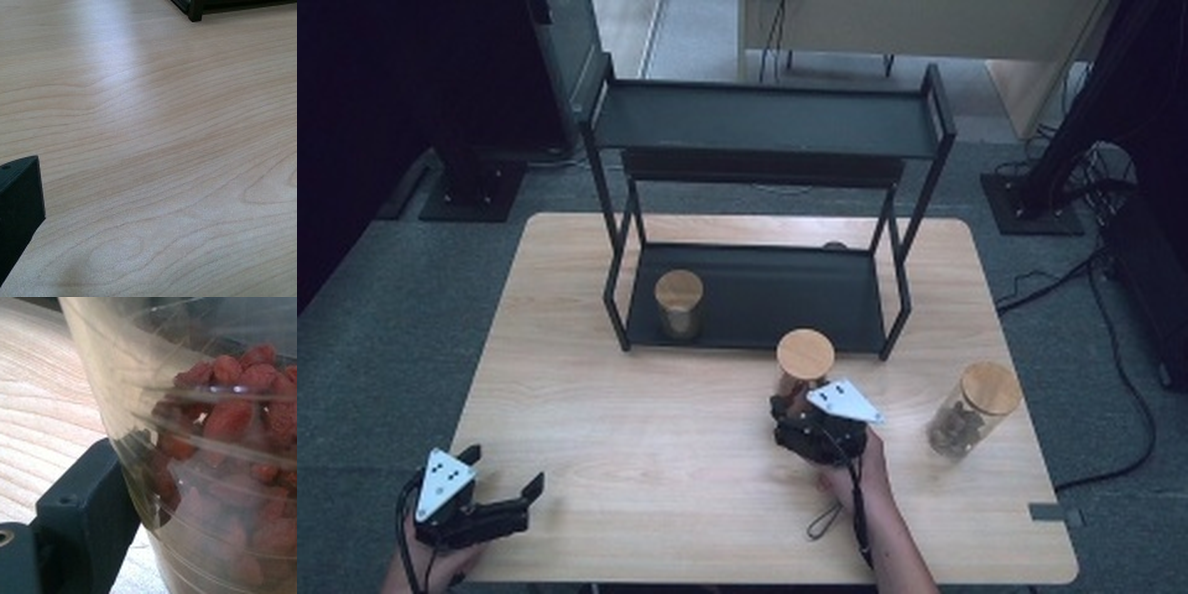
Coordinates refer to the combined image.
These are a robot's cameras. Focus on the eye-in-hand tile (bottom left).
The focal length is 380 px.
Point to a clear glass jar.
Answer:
(287, 438)

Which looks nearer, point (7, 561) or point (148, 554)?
point (7, 561)

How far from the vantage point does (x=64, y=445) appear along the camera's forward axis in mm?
179

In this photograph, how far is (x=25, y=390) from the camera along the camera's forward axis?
0.211 metres

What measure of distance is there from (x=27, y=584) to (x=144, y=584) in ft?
0.254

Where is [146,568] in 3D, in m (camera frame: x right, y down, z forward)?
(0.000, 0.041, 0.133)

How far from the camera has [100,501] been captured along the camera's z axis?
77 millimetres

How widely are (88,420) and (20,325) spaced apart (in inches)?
4.18

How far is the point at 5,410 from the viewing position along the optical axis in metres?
0.202

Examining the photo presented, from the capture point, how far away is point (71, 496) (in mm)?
74

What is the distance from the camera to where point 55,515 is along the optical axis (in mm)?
72

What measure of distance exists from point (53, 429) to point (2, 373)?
59mm

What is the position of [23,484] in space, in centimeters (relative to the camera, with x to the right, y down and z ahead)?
(-4.8, 1.5, 16.9)

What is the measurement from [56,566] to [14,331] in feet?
0.693

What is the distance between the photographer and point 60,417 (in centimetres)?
19.2

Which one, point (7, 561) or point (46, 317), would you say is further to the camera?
point (46, 317)

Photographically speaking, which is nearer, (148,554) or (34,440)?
(148,554)

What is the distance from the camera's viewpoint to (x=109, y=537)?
0.267ft
